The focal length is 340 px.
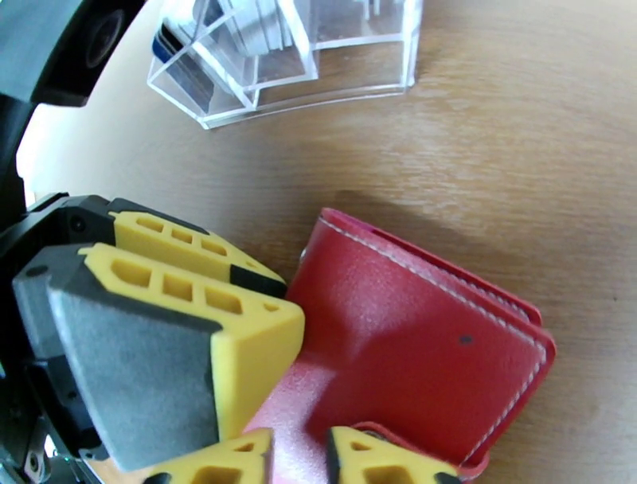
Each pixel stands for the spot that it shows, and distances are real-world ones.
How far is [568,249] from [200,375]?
99 mm

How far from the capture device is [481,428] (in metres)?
0.072

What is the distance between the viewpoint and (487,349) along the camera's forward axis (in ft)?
0.238

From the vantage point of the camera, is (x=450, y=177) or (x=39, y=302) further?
(x=450, y=177)

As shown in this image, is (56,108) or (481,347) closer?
(481,347)

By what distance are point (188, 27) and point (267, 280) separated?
81 mm

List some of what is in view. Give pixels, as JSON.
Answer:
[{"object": "clear plastic stand", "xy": [318, 80]}]

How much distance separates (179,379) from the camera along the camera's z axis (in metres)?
0.061

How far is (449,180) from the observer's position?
3.58 inches

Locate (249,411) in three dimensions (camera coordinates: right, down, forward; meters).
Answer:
(-0.016, 0.036, 0.074)

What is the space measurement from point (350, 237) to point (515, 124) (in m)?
0.062

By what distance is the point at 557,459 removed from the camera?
6.9 cm

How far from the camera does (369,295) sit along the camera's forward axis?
88mm

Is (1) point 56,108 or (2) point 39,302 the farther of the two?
(1) point 56,108

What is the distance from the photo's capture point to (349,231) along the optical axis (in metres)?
0.090

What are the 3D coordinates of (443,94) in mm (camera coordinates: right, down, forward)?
(41, -53, 90)

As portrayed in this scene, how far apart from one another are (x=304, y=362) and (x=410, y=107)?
87mm

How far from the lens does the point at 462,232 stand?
0.293ft
